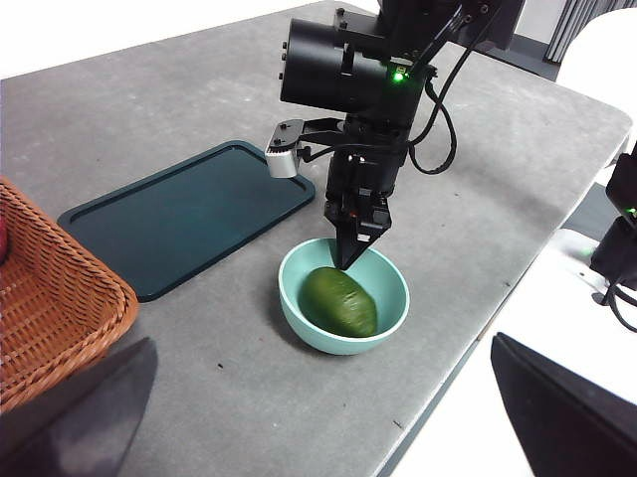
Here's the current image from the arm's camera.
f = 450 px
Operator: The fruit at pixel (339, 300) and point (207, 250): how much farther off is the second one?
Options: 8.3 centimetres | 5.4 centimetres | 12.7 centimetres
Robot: 8.3 centimetres
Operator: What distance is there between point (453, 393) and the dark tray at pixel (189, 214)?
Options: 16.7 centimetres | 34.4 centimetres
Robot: 34.4 centimetres
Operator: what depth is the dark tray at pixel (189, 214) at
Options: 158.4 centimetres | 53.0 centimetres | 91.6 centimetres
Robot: 53.0 centimetres
